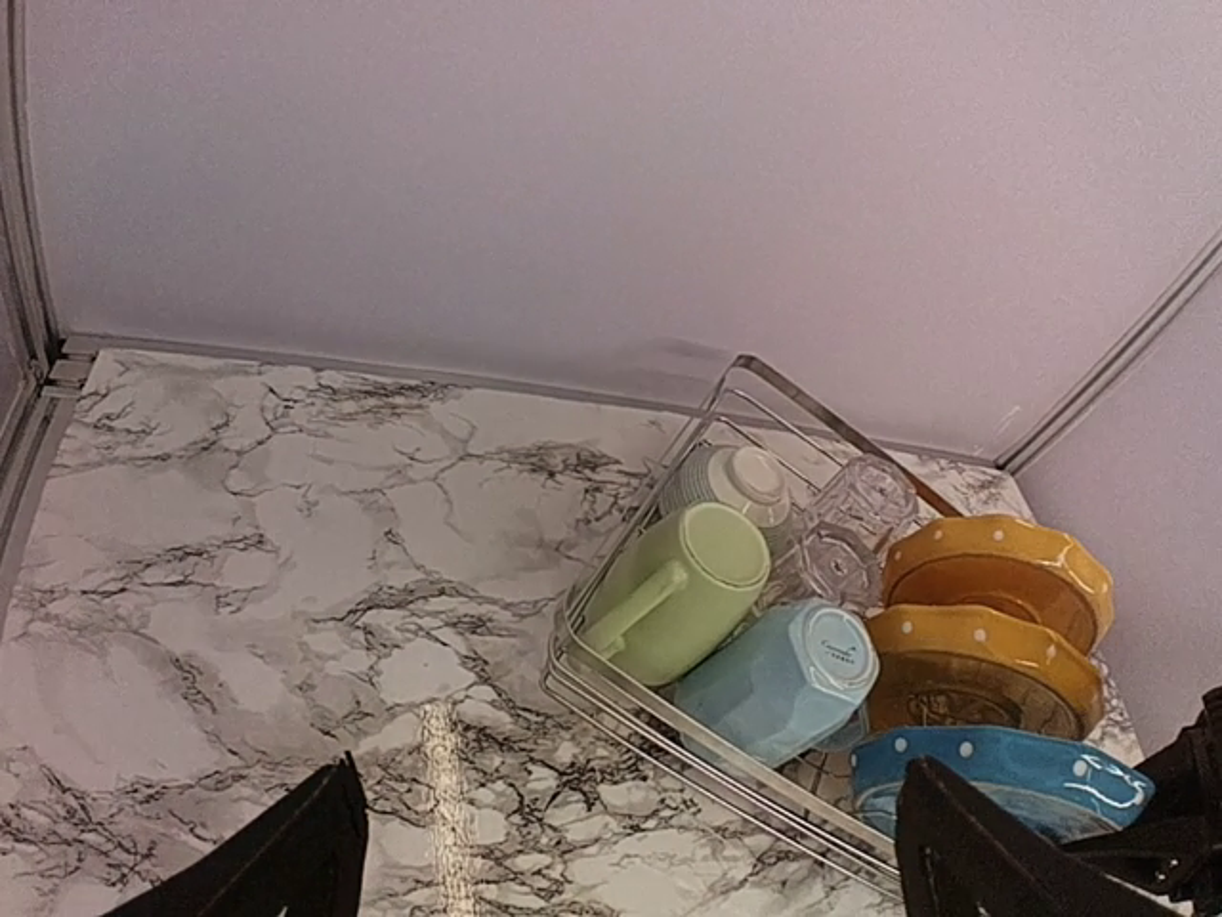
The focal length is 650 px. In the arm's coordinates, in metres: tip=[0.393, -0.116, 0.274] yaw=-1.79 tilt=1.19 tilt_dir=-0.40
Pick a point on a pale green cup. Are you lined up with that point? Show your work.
Pale green cup: at (680, 587)
Going straight down, the gripper lands at: (419, 887)
Gap right in the image ≈ 0.096 m
Gap up in the image ≈ 0.147 m
Image right, in the arm's axes = (cos(yaw), sin(yaw)) = (cos(-1.79), sin(-1.79)) = (-0.217, -0.976)
Image up, in the arm's axes = (-sin(yaw), cos(yaw)) = (0.976, -0.217)
Move = gap right × image right + gap up × image up = 0.096 × (-0.217, -0.976) + 0.147 × (0.976, -0.217) = (0.123, -0.126) m
Target = tip + move = (0.393, -0.116) + (0.123, -0.126) = (0.516, -0.242) m
Distance to move = √(0.123² + (-0.126)²) = 0.176 m
Lined up (within 0.02 m)? 0.176 ≥ 0.02, so no
